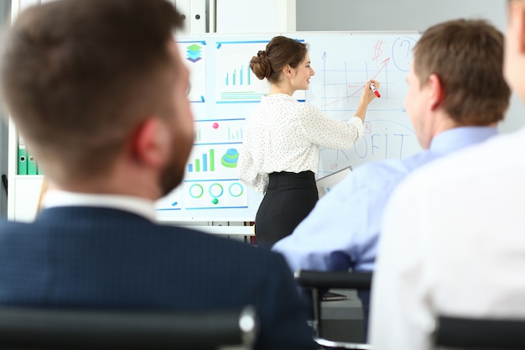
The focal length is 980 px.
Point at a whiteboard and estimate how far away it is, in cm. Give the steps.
Position in the image: (327, 92)
Edges: (156, 203), (410, 60)
Size in pixels = √((410 - 156)² + (203 - 60)²) = 291 px
True size ≈ 132.4 cm
Distance = focal length · true size / size in pixels = 980 · 132.4 / 291 = 445.9 cm
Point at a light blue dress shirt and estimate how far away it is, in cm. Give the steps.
Position in the image: (362, 209)
Edges: (290, 268), (490, 127)
Size in pixels = √((490 - 290)² + (268 - 127)²) = 245 px
True size ≈ 62.0 cm
Distance = focal length · true size / size in pixels = 980 · 62.0 / 245 = 248.0 cm
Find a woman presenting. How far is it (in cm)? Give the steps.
Position in the image: (289, 140)
Edges: (271, 246), (301, 43)
Size in pixels = √((301 - 271)² + (246 - 43)²) = 205 px
True size ≈ 85.3 cm
Distance = focal length · true size / size in pixels = 980 · 85.3 / 205 = 407.8 cm
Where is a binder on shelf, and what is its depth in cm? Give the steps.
Position in the image: (22, 157)
Edges: (21, 136), (23, 174)
Size in pixels = √((23 - 21)² + (174 - 136)²) = 38 px
True size ≈ 18.0 cm
Distance = focal length · true size / size in pixels = 980 · 18.0 / 38 = 464.2 cm
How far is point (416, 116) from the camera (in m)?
2.582
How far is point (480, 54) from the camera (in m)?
2.522
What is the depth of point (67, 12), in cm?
206.7
